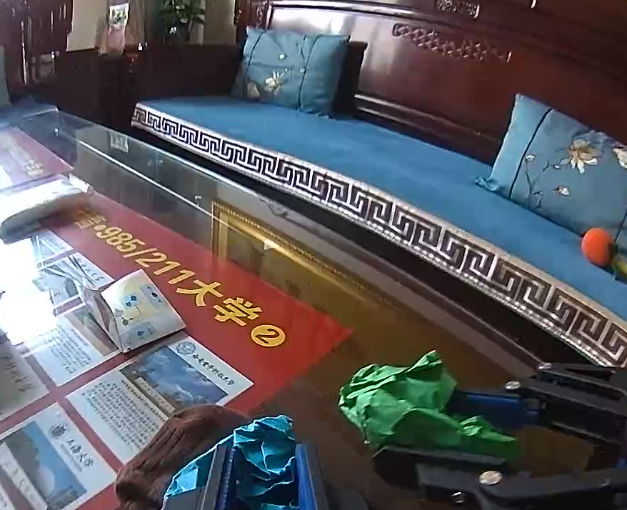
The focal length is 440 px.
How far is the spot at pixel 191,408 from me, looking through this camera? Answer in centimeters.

23.3 cm

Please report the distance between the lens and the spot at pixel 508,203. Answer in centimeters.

101.5 cm

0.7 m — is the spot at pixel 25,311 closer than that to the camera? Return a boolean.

true

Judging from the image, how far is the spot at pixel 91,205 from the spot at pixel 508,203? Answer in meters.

0.919 m

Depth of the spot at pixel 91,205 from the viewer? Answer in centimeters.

48.2 cm

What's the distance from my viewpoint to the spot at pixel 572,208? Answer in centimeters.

92.8 cm

